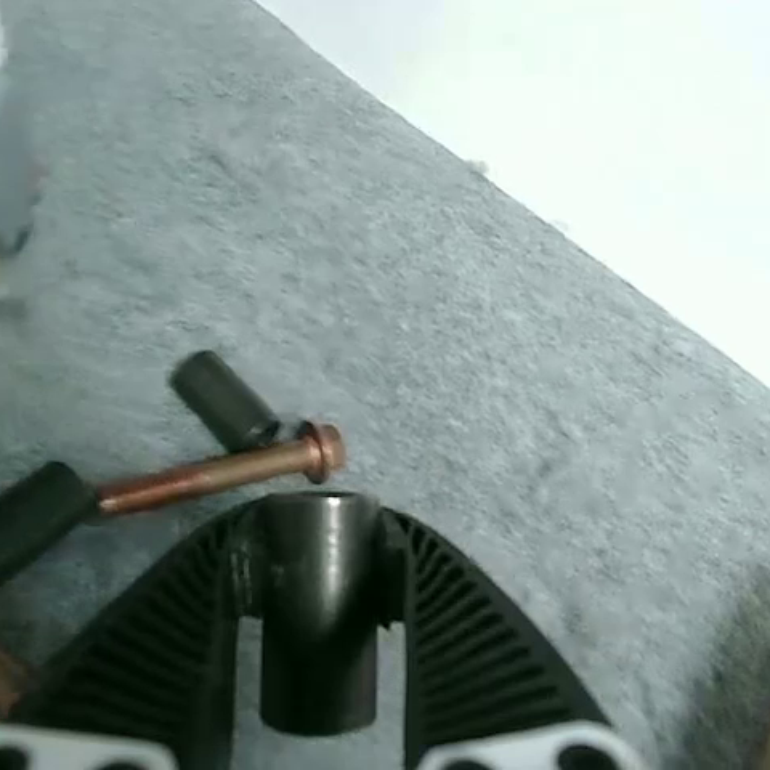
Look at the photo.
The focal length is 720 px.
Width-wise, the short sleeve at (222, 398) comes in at 18 mm.
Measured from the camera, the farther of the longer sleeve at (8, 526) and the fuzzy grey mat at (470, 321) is the fuzzy grey mat.
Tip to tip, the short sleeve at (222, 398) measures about 37 mm.
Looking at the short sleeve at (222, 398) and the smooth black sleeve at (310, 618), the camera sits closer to the smooth black sleeve.
